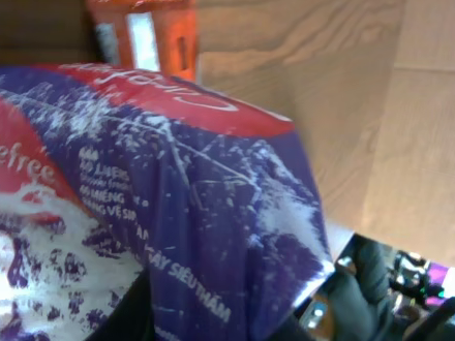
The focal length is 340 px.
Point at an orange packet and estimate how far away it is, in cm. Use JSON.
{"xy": [141, 9], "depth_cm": 14.2}
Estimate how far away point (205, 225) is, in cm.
7.0
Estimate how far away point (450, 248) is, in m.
0.709
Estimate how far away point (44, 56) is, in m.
0.131
